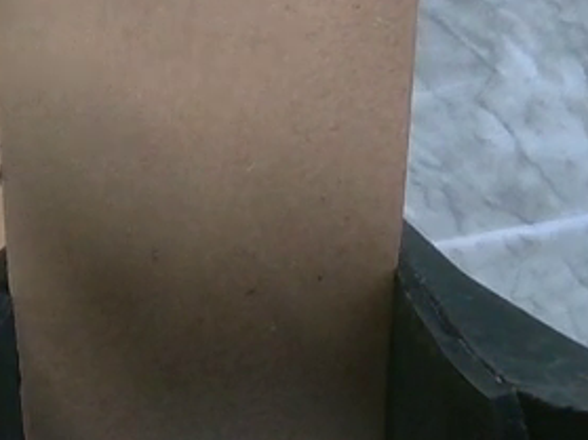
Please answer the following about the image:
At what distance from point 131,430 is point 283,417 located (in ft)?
0.066

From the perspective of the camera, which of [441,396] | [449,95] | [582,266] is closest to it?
[441,396]

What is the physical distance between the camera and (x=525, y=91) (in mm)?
212

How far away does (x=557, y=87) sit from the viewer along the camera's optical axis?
0.698 feet

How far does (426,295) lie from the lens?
103mm

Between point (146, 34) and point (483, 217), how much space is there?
0.491 feet

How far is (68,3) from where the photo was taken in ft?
0.286

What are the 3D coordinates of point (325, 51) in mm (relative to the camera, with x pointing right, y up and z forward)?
(4, 20, 96)

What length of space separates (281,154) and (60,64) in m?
0.028

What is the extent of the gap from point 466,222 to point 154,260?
13.6cm

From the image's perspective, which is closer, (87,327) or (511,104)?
(87,327)

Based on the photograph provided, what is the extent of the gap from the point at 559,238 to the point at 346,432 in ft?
0.425

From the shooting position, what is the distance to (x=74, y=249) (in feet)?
0.325

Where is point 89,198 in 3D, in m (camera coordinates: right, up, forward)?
(-0.024, 0.003, 0.097)

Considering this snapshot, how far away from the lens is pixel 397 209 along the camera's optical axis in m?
0.106

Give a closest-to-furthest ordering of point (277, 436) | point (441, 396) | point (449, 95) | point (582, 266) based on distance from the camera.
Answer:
point (441, 396) < point (277, 436) < point (449, 95) < point (582, 266)

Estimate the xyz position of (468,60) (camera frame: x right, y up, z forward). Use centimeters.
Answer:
(4.4, 4.0, 20.7)

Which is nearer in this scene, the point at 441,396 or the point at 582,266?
the point at 441,396

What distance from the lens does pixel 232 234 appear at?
0.336 feet

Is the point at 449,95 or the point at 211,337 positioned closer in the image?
the point at 211,337

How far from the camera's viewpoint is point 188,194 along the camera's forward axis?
0.325ft

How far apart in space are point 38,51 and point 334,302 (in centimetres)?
4.9

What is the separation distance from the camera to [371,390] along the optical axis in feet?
0.382
